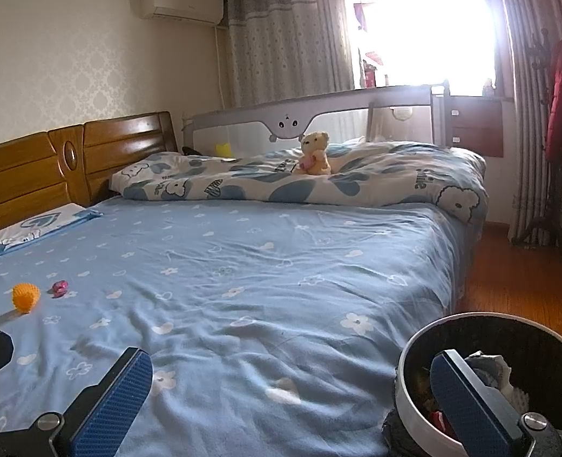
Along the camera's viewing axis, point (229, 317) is 18 inches out.
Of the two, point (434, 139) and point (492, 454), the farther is point (434, 139).
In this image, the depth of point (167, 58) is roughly 93 inches.
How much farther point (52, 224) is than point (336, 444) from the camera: 45 inches.
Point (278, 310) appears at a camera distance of 18 inches.
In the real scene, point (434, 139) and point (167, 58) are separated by 83 inches, point to point.
